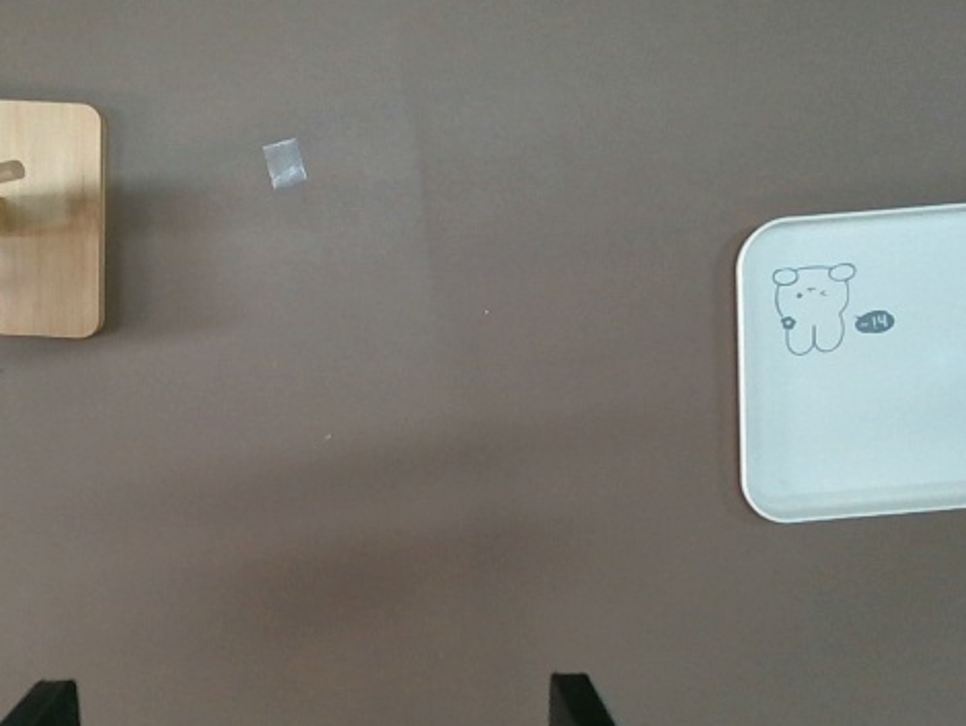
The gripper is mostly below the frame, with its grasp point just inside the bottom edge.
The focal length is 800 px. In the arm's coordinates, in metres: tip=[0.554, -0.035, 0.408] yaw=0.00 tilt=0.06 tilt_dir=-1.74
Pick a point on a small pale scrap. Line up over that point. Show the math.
Small pale scrap: at (288, 173)
Going straight down, the gripper lands at: (362, 396)
Error right in the image ≈ -0.048 m
Error up in the image ≈ 0.157 m
Image right, in the arm's axes = (cos(yaw), sin(yaw)) = (cos(0.00), sin(0.00)) = (1.000, 0.000)
Image up, in the arm's axes = (-sin(yaw), cos(yaw)) = (0.000, 1.000)
Move = error right * image right + error up * image up = -0.048 * (1.000, 0.000) + 0.157 * (0.000, 1.000) = (-0.048, 0.157) m
Target = tip + move = (0.554, -0.035) + (-0.048, 0.157) = (0.506, 0.122) m
Length of the move = sqrt((-0.048)^2 + 0.157^2) = 0.164 m
Lined up already (within 0.02 m)? 0.164 >= 0.02, so no
